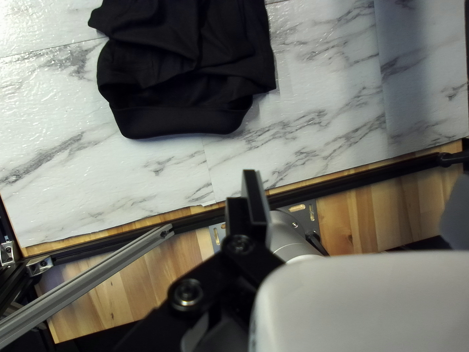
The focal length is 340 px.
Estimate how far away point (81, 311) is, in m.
0.562
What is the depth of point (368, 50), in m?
0.545
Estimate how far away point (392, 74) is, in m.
0.560
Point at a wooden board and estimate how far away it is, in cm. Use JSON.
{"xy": [377, 216], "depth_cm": 61.1}
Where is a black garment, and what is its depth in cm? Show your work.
Location: (186, 59)
Endpoints: (97, 70), (273, 60)
Apparent size = sqrt((273 - 97)**2 + (70 - 60)**2) = 176 px
Actual size ~ 25.1 cm
Depth = focal length * actual size / apparent size = 340 * 25.1 / 176 = 48.5 cm
